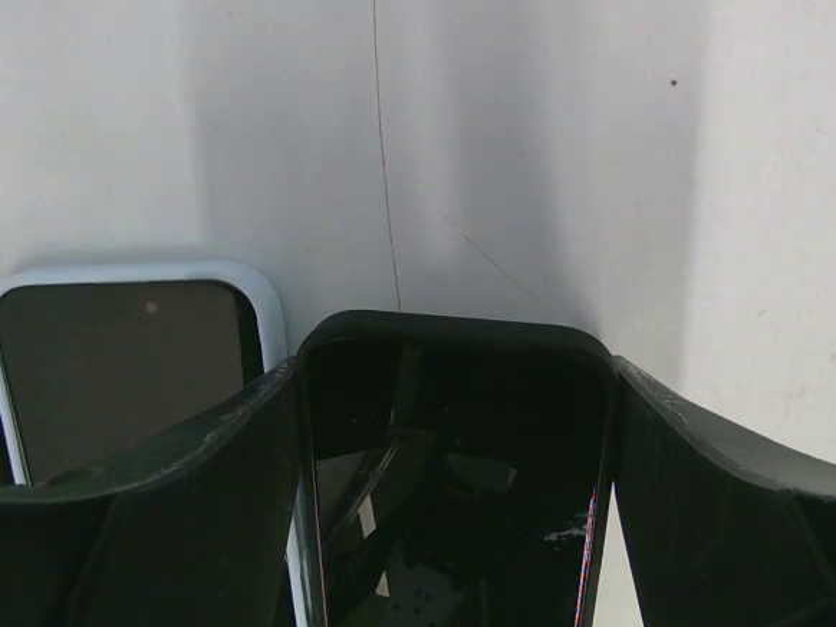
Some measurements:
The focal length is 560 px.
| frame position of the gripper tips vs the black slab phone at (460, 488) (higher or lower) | higher |
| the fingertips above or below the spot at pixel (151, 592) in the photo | above |
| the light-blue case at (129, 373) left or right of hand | left |
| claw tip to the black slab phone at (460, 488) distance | 3 cm |
